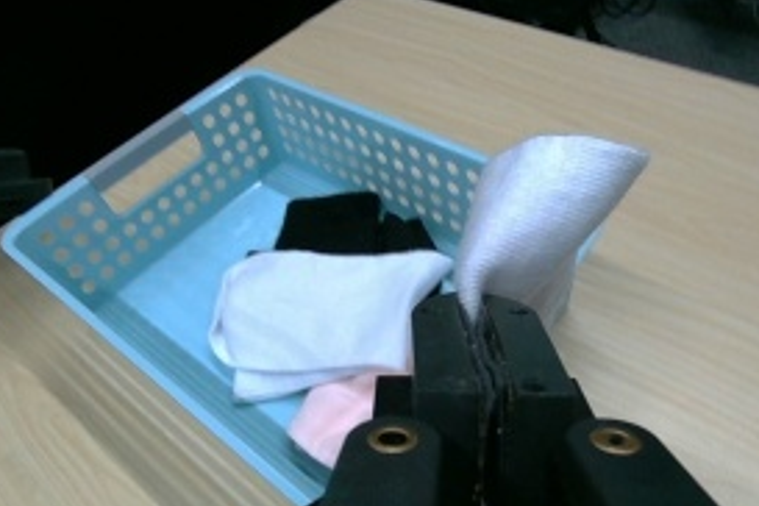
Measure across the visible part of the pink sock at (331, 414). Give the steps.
Real size ≈ 5.3 cm
Endpoints: (305, 451), (363, 372)
Apparent size = √((363 - 305)² + (451 - 372)²) = 98 px
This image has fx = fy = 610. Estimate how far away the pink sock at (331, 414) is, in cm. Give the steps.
Depth = focal length · real size / apparent size = 610 · 5.3 / 98 = 33.0 cm
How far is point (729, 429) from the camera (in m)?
0.318
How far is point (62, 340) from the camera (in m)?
0.413
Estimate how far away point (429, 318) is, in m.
0.103
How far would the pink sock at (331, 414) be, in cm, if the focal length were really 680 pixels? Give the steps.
Depth = focal length · real size / apparent size = 680 · 5.3 / 98 = 36.8 cm
